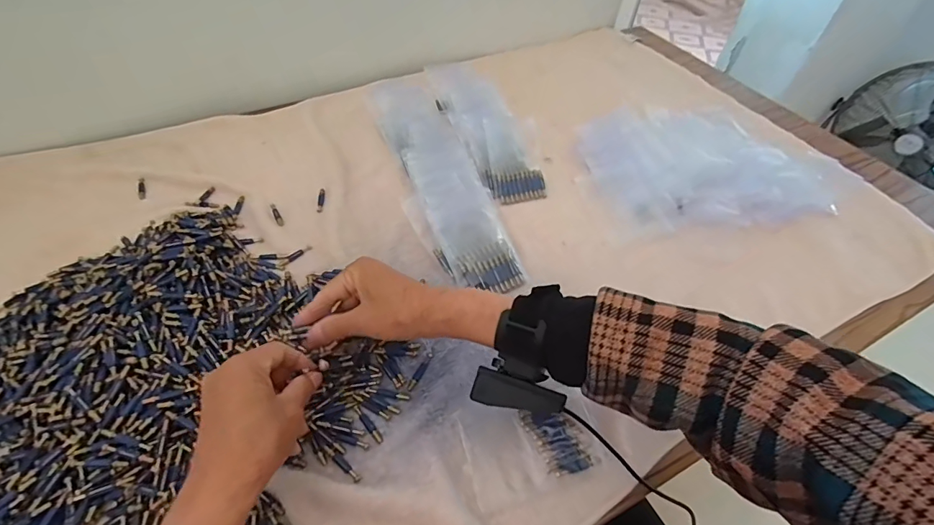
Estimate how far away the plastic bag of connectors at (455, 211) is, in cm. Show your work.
Endpoints: (422, 130), (493, 291)
Real size: about 20.7 cm
Size in pixels = sqrt((493 - 422)^2 + (291 - 130)^2) = 176 px
Focal length: about 440 px
Depth = focal length * real size / size in pixels = 440 * 20.7 / 176 = 51.8 cm
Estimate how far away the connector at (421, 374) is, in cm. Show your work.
Endpoints: (432, 353), (407, 391)
Real size: about 4.2 cm
Size in pixels = sqrt((432 - 407)^2 + (391 - 353)^2) = 45 px
Depth = focal length * real size / size in pixels = 440 * 4.2 / 45 = 41.1 cm
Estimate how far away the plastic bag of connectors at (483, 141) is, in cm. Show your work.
Endpoints: (450, 64), (528, 201)
Real size: about 22.4 cm
Size in pixels = sqrt((528 - 450)^2 + (201 - 64)^2) = 158 px
Depth = focal length * real size / size in pixels = 440 * 22.4 / 158 = 62.4 cm
